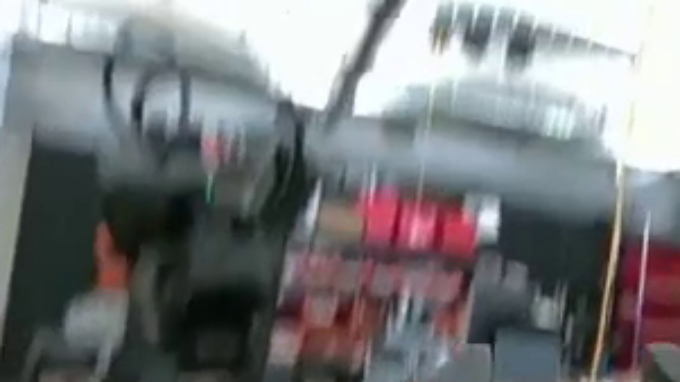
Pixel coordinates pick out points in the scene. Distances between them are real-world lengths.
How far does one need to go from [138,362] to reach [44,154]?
147.48 inches

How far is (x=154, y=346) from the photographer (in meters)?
0.429

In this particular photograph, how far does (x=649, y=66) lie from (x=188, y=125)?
3413 mm

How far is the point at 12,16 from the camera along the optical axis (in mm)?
3948

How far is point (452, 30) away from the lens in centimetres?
357.6

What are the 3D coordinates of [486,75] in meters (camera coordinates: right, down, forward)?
(0.740, -0.579, 3.670)

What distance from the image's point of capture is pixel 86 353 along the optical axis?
1.381 feet

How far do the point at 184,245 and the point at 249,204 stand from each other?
4.4 cm

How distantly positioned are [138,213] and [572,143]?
11.380 feet

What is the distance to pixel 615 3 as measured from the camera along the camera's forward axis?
329.1 centimetres

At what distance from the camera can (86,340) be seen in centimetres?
42.2

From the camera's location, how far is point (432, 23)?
3.582m

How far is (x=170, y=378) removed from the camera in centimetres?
42.5

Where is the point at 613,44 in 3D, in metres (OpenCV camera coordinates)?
(1.305, -0.712, 3.400)

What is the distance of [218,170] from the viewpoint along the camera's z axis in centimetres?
48.2

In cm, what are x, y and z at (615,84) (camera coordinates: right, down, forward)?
(137.2, -54.0, 353.3)

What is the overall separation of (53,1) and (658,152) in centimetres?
308.7
